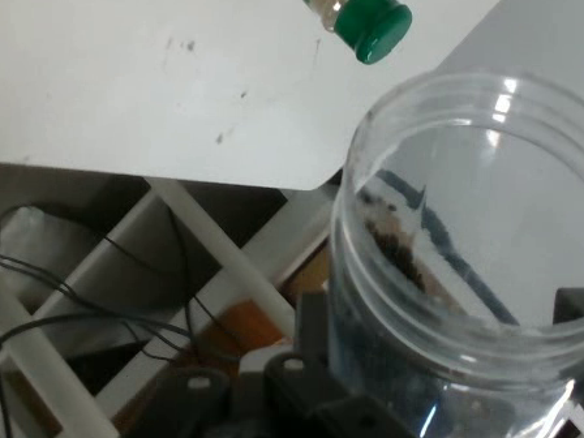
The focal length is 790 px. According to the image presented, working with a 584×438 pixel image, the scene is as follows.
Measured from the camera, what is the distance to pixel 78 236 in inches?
60.78

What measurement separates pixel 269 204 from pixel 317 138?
0.841m

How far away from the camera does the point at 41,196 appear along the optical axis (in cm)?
147.6

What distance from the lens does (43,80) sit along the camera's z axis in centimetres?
41.5

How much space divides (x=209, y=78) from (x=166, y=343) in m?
0.846

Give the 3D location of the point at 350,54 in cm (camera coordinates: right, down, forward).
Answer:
(4.7, -13.5, 64.5)

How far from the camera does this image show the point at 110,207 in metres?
1.651

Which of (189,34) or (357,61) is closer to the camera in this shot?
(189,34)

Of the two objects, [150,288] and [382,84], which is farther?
[150,288]

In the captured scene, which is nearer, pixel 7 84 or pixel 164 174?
pixel 7 84

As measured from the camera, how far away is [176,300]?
5.324 feet

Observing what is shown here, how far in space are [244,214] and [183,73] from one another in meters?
1.054

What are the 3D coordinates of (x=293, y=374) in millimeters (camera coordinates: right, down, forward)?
(0, 27, 138)

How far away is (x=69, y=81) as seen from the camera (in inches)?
16.89

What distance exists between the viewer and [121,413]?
133.6 centimetres

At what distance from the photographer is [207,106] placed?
0.553 m

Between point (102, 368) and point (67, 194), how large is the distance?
403 mm

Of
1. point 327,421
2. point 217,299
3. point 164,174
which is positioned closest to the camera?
point 327,421

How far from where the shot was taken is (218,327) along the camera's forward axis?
1281 millimetres

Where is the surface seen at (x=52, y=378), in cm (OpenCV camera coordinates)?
(-24.9, 16.7, 83.7)

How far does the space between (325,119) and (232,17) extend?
0.237m

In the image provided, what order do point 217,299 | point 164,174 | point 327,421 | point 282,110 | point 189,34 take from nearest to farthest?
1. point 327,421
2. point 189,34
3. point 164,174
4. point 282,110
5. point 217,299

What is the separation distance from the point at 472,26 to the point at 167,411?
0.730 m
